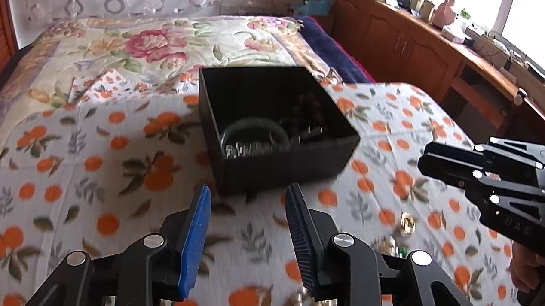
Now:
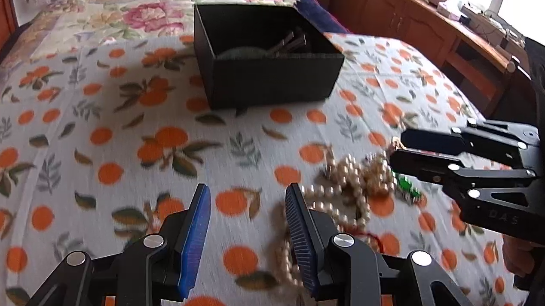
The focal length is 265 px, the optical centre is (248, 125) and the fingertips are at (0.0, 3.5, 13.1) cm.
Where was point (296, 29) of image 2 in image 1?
[308, 94]
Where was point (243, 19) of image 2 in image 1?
[251, 85]
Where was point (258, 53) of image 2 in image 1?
[269, 137]
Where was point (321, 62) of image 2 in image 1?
[336, 148]
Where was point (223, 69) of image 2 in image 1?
[233, 166]
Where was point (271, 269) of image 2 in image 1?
out of view
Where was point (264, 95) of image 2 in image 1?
[275, 181]
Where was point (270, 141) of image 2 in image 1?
[281, 232]
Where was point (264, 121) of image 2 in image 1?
[275, 208]
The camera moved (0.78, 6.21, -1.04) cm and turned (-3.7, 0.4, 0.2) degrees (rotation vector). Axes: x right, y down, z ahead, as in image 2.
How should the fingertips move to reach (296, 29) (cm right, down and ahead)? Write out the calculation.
Same point in image 1: (308, 94)
Lens distortion: too large to triangulate
Depth by eye ≈ 30.3 cm
Right of the camera ≈ 5.8 cm
Down from the camera ≈ -11.6 cm
Offset = (right, down, depth) - fingertips = (5.8, -11.6, 30.3) - (0.0, 3.5, 13.1) = (5.8, -15.1, 17.2) cm
Between the fingers? no
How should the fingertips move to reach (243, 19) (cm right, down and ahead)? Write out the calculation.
Same point in image 1: (251, 85)
Lens distortion: too large to triangulate
Depth by eye ≈ 30.6 cm
Right of the camera ≈ -0.6 cm
Down from the camera ≈ -13.0 cm
Offset = (right, down, depth) - fingertips = (-0.6, -13.0, 30.6) - (0.0, 3.5, 13.1) = (-0.6, -16.5, 17.5) cm
Between the fingers? no
